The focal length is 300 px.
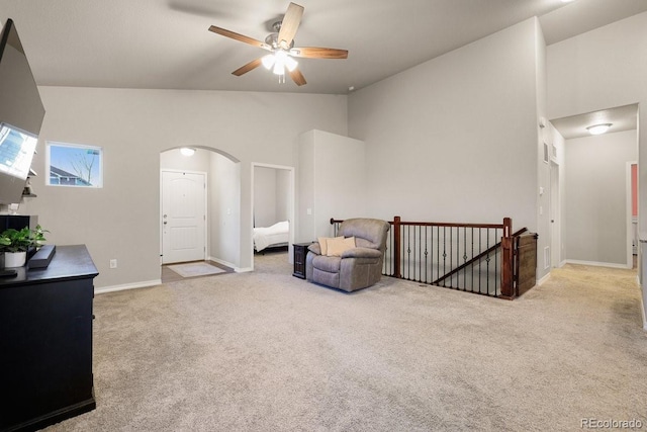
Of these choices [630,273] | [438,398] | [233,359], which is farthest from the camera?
[630,273]

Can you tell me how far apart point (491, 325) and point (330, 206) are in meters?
3.62

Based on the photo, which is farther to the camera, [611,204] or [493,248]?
[611,204]

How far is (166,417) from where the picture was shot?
1.67 m

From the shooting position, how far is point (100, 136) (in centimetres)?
418

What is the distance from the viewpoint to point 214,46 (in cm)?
351

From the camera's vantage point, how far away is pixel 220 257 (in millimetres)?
6539

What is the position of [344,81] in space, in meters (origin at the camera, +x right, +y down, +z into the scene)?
(0.39, -2.56, 5.77)

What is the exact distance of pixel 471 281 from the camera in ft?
15.6

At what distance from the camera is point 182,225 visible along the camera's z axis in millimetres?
6652

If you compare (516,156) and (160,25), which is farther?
(516,156)

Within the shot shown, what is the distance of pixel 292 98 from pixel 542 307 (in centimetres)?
531

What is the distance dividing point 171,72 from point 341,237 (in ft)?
11.0

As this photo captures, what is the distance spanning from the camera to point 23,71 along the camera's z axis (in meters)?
2.00

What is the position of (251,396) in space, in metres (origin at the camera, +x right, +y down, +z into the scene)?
(-0.44, 1.10, 1.86)

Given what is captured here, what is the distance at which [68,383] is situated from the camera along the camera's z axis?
5.58 feet

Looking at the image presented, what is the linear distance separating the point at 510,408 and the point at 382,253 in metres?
2.94

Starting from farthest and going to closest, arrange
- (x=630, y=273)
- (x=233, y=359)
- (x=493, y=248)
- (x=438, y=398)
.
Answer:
(x=630, y=273) → (x=493, y=248) → (x=233, y=359) → (x=438, y=398)

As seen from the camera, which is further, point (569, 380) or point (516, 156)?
point (516, 156)

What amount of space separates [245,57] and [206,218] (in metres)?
4.05

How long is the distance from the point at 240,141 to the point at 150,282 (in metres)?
2.76

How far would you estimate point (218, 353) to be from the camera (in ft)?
7.91

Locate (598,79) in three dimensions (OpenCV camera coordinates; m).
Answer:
(3.93, -1.95, 4.33)
